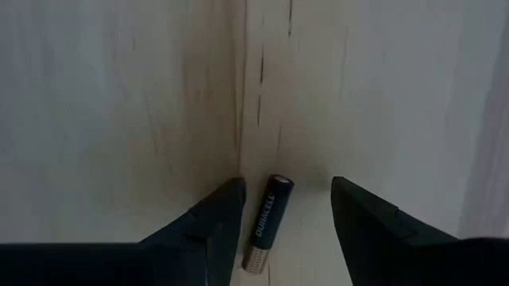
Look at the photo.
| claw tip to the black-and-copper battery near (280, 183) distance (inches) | 0.4 |
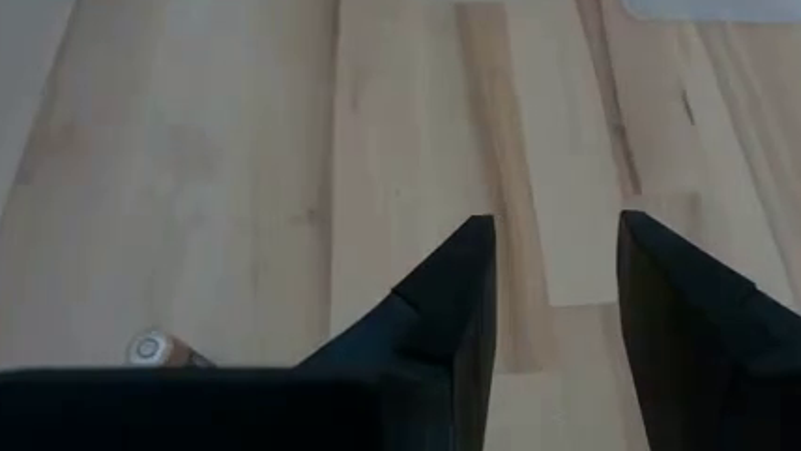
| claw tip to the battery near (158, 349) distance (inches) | 5.8 |
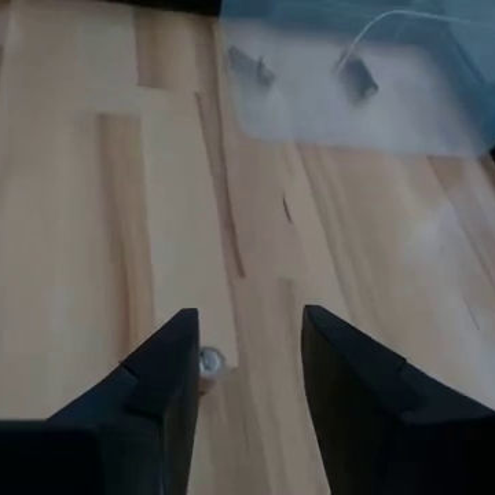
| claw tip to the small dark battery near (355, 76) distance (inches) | 10.2 |
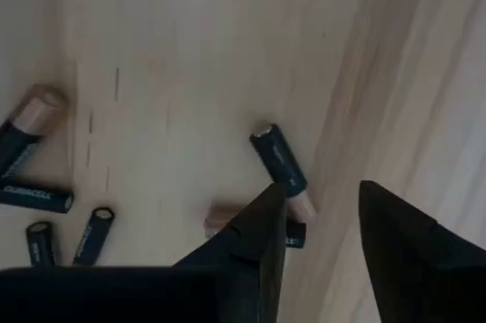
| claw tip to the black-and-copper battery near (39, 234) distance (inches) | 5.3 |
